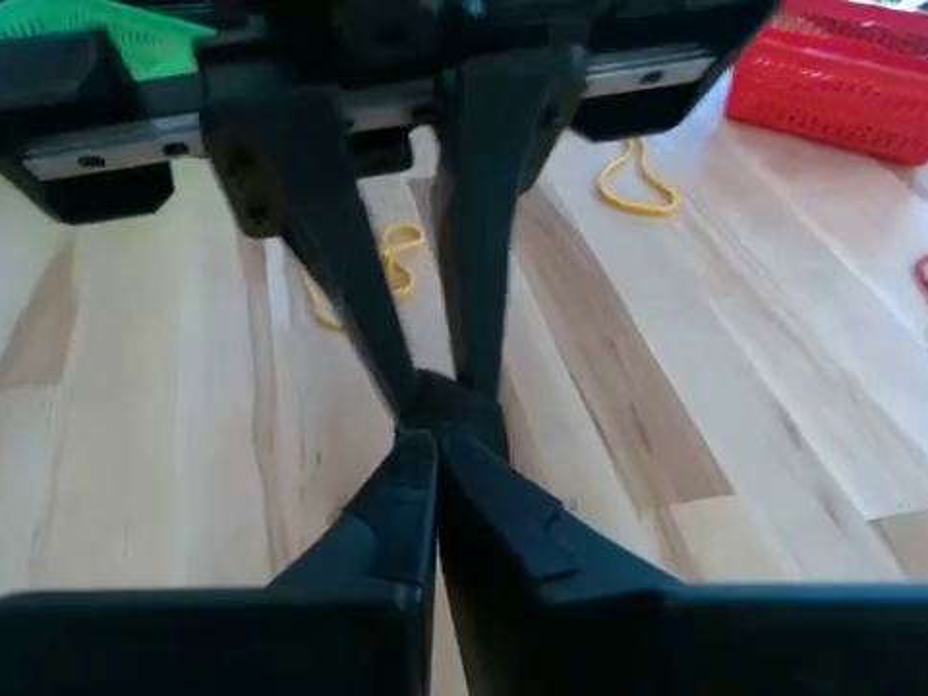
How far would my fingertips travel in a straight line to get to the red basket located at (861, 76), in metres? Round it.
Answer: About 0.43 m
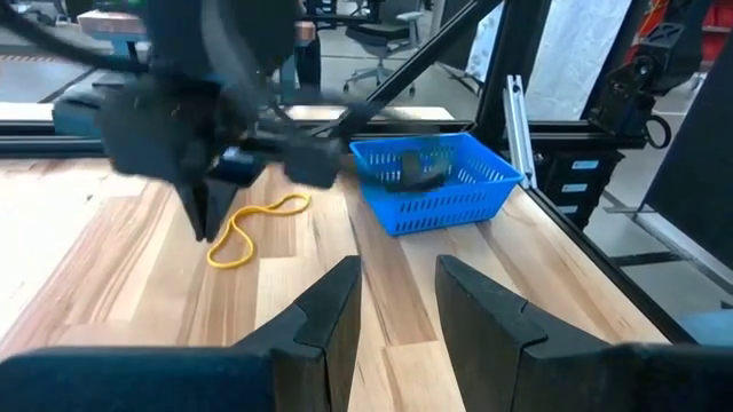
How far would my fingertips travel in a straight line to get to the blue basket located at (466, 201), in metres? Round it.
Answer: About 0.27 m
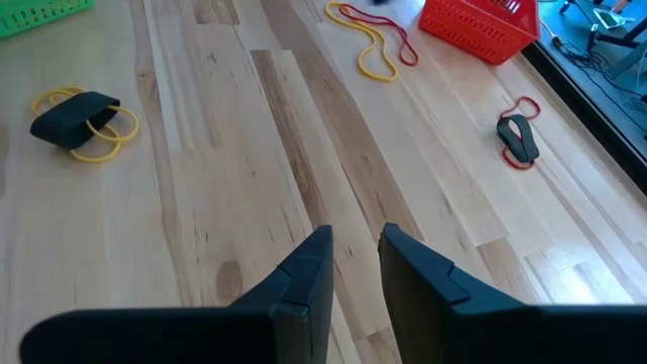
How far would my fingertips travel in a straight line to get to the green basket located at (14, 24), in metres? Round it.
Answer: About 0.32 m
